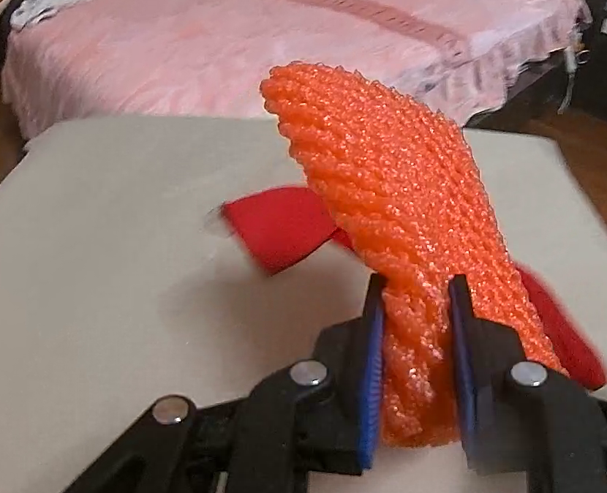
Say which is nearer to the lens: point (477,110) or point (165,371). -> Point (165,371)
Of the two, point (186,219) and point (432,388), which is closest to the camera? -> Point (432,388)
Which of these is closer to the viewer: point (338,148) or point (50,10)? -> Point (338,148)
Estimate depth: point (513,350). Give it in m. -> 0.082 m
